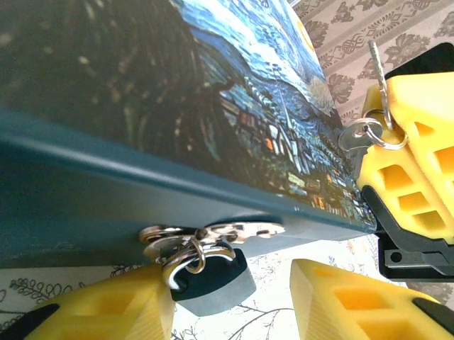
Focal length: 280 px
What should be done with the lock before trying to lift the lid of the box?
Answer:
Unlock and remove it
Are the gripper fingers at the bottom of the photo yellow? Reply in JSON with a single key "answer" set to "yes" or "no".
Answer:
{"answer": "yes"}
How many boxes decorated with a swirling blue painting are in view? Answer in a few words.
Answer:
Just one box
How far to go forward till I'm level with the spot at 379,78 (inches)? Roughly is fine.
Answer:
approximately 1 inch
